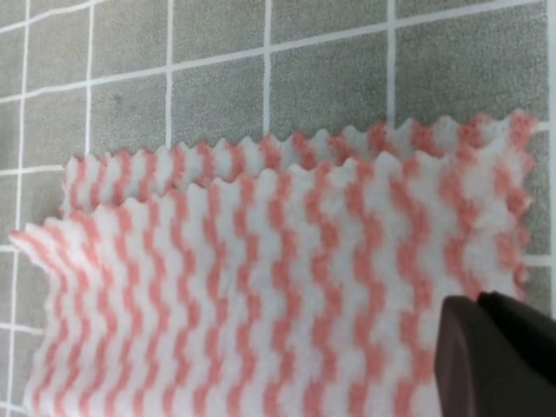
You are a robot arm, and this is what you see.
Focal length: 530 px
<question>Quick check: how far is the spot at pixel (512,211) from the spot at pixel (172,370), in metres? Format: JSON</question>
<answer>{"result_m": 0.129}</answer>
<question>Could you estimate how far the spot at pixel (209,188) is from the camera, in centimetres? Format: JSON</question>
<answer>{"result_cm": 20.6}</answer>
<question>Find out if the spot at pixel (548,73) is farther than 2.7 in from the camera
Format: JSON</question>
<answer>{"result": true}</answer>
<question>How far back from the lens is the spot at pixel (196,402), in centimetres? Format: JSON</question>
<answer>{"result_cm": 18.8}</answer>
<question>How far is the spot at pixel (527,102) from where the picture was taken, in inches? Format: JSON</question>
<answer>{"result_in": 6.2}</answer>
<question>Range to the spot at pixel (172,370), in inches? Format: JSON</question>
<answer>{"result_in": 7.8}</answer>
